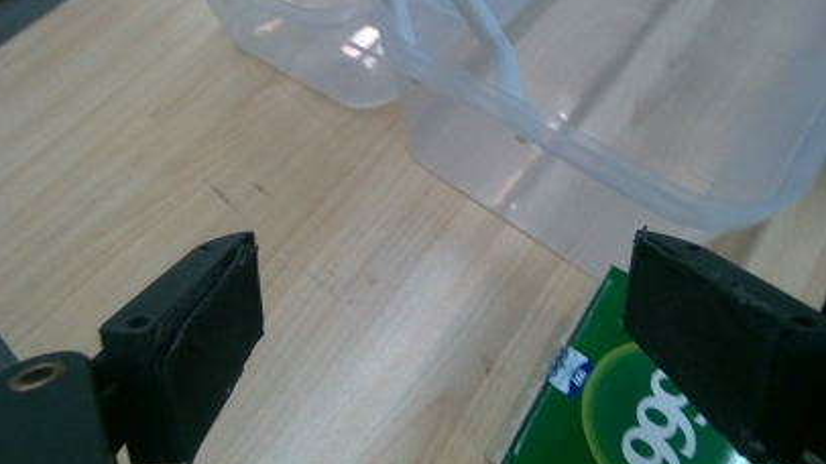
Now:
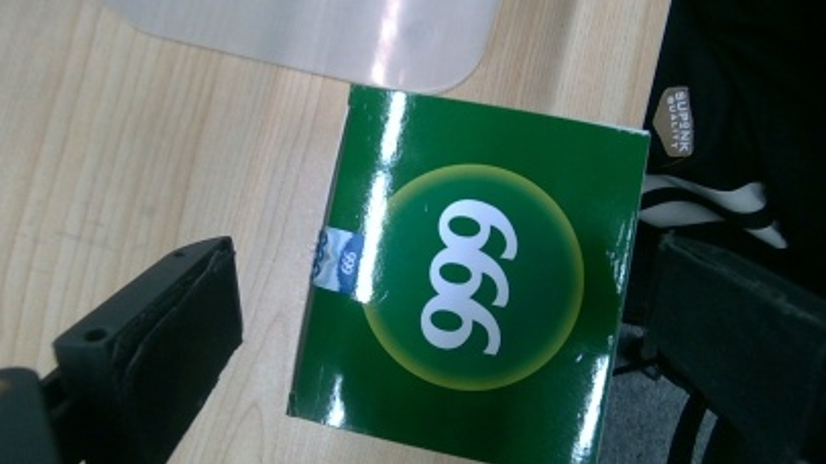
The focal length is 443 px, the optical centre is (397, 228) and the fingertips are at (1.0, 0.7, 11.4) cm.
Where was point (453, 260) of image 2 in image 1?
[657, 407]
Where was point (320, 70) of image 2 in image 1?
[535, 235]
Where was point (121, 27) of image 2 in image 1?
[404, 155]
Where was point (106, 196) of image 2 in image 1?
[346, 257]
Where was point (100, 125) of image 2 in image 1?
[363, 209]
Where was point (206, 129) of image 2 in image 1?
[436, 242]
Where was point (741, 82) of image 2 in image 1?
out of view
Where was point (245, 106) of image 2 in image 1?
[471, 238]
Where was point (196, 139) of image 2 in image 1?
[426, 245]
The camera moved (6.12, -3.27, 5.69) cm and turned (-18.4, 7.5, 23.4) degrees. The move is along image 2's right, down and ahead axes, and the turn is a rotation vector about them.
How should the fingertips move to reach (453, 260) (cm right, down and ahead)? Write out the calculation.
In image 1: (657, 407)
Lens distortion: small
Without the rotation = (657, 407) rotated by (18.4, -7.5, -23.4) degrees = (594, 160)
Shift in x = 594 - 453 = 141 px
Pixels from centre = 594 - 397 = 197 px
Depth = (focal length × move right - pixels from centre × move ahead) / shift = (443 × 6.12 - 197 × 5.69) / 141 = (2711.16 - 1120.93) / 141 = 1590.23 / 141 = 11.3 cm
Right of the camera = (x - centre x) × depth / focal length = (453 - 397) × 11.3 / 443 = 1.4 cm
Down from the camera = (y - centre y) × depth / focal length = (260 - 228) × 11.3 / 443 = 0.8 cm
From the fingertips = (right, down, depth) - fingertips = (1.4, 0.8, 11.3) - (1.0, 0.7, 11.4) = (0.4, 0.1, -0.1) cm
Between the fingers? yes
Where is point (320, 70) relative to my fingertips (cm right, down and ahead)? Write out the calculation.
In image 1: (535, 235)
Lens distortion: small
Without the rotation = (535, 235) rotated by (18.4, -7.5, -23.4) degrees = (443, 47)
Shift in x = 443 - 320 = 123 px
Pixels from centre = 443 - 397 = 46 px
Depth = (focal length × move right - pixels from centre × move ahead) / shift = (443 × 6.12 - 46 × 5.69) / 123 = (2711.16 - 261.74) / 123 = 2449.42 / 123 = 19.9 cm
Right of the camera = (x - centre x) × depth / focal length = (320 - 397) × 19.9 / 443 = -3.5 cm
Down from the camera = (y - centre y) × depth / focal length = (70 - 228) × 19.9 / 443 = -7.1 cm
From the fingertips = (right, down, depth) - fingertips = (-3.5, -7.1, 19.9) - (1.0, 0.7, 11.4) = (-4.5, -7.8, 8.5) cm
Between the fingers? no
